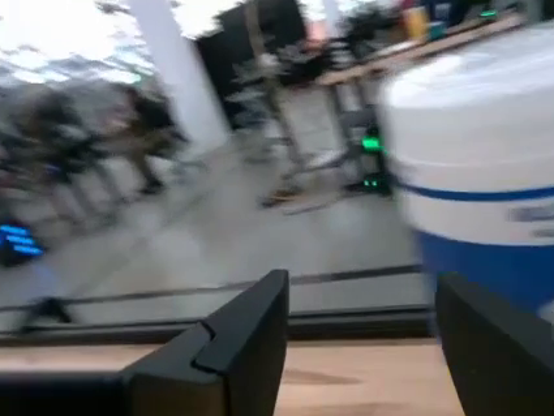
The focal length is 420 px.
Query: The surface at (263, 163) is how far from the camera?
Result: 4.99m.
Query: Which one's nearer, the surface at (89, 200) or the surface at (472, 12)?
Result: The surface at (472, 12).
Query: Is the surface at (33, 248) nearer to the camera than the surface at (137, 282), or the other way round?
Result: The surface at (137, 282).
Query: Tell me the distance from the viewpoint to the surface at (5, 110).
Result: 4.77m.
Query: Please report the distance between the lens and the surface at (170, 172).
Result: 5.56m.
Query: How far apart are the surface at (89, 200) and the surface at (170, 172) in real space, point to point?
Result: 0.98m.
